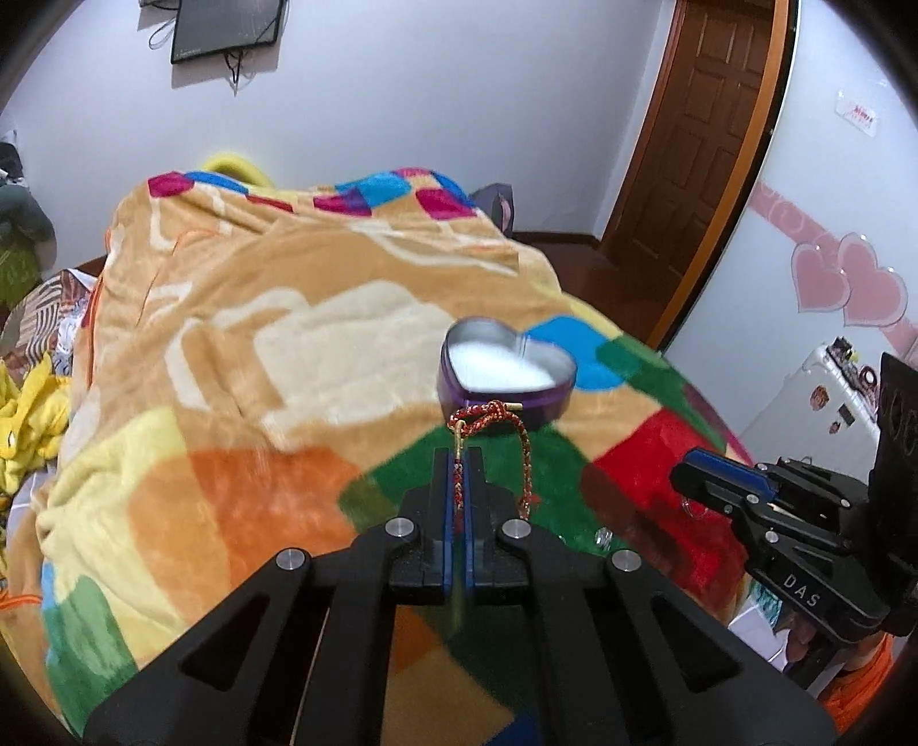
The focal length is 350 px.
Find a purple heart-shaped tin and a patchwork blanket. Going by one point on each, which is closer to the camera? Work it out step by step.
Purple heart-shaped tin: pixel (489, 361), depth ≈ 26.4 cm
Patchwork blanket: pixel (256, 407), depth ≈ 21.2 cm
Comparison: 21.2 < 26.4
Closer: patchwork blanket
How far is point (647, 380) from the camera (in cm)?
30.5
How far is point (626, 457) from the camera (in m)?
0.223
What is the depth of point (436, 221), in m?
0.661
